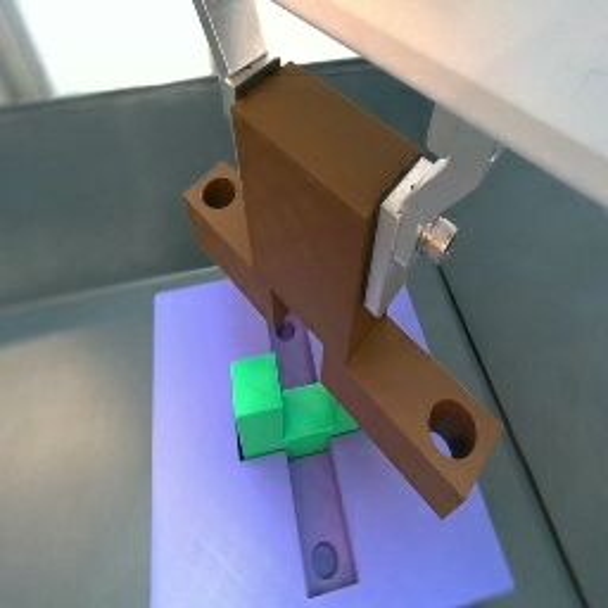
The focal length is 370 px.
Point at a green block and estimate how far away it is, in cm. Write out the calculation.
Location: (257, 390)
Edge pixels: (233, 409), (280, 402)
Span in pixels = sqrt((280 - 233)^2 + (409 - 402)^2) = 48 px
Real span ≈ 2.9 cm
Depth = focal length * real span / span in pixels = 370 * 2.9 / 48 = 22.4 cm
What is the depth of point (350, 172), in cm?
11.3
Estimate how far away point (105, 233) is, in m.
0.371
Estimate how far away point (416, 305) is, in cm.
40.2
